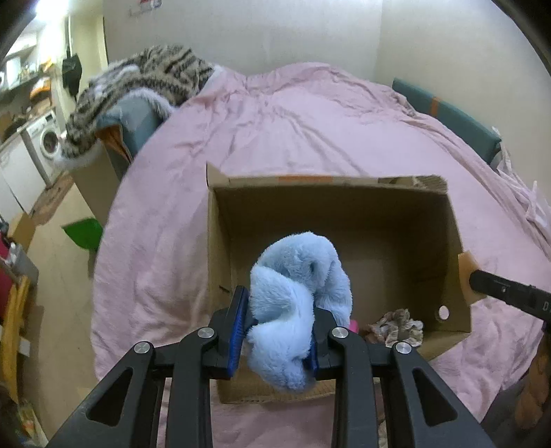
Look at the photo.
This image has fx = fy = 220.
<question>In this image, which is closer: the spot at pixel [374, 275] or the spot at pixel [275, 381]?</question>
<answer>spot at pixel [275, 381]</answer>
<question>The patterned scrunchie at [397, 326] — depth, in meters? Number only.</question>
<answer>0.21</answer>
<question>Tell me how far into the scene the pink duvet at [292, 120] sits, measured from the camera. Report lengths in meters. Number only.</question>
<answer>0.77</answer>
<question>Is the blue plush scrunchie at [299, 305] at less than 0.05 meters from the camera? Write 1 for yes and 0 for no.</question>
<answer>0</answer>
